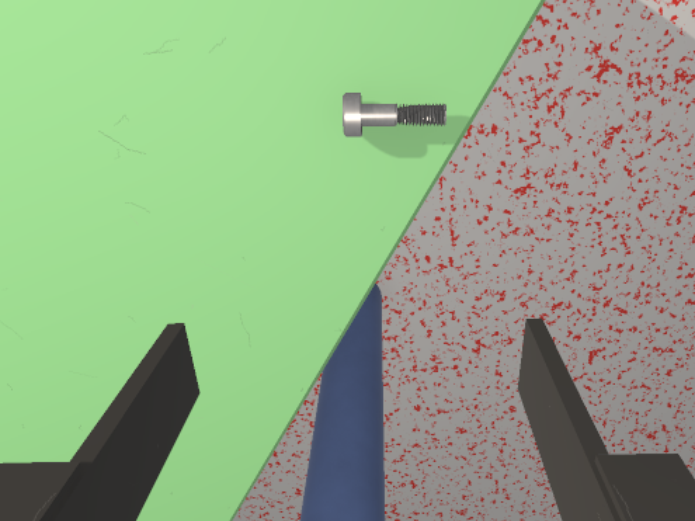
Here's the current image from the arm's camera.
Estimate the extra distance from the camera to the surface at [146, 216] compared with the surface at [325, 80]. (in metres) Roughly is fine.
0.03
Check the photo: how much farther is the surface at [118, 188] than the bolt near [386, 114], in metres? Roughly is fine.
0.03
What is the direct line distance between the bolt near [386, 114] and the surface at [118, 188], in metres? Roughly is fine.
0.11
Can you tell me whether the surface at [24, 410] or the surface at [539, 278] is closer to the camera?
surface at [24, 410]
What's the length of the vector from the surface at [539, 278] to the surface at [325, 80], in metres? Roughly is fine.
0.82
